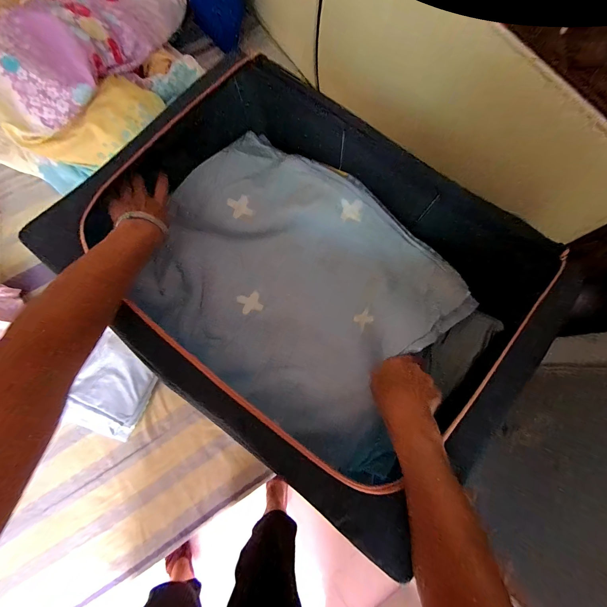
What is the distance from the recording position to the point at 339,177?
480mm

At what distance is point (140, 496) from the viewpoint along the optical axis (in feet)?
2.059

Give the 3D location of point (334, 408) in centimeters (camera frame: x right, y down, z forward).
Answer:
(4.6, 15.5, 38.9)

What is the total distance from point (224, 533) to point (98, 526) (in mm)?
572

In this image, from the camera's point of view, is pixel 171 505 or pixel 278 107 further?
pixel 171 505

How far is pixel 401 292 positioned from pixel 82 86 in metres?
0.876

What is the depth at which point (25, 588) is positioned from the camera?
1.883 ft

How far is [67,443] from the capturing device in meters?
0.667

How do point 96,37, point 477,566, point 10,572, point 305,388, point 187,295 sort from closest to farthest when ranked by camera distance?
point 477,566 < point 305,388 < point 187,295 < point 10,572 < point 96,37

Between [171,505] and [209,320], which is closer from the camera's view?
[209,320]

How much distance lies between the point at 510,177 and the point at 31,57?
3.767 ft

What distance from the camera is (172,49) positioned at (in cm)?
87.0

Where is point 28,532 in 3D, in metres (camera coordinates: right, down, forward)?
(-0.640, 0.533, 0.616)

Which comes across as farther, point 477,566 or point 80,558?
point 80,558

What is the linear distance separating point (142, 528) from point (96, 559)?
114 mm

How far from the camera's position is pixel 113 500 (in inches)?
24.47

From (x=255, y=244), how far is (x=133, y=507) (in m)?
0.680

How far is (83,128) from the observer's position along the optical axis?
0.674 metres

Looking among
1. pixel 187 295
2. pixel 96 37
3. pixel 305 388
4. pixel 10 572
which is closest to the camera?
pixel 305 388

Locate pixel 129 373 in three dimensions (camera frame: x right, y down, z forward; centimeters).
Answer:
(-41.7, 16.8, 63.3)

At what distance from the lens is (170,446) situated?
0.650 metres

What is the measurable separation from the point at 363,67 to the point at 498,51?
0.329 meters

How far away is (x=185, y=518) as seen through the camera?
613 mm
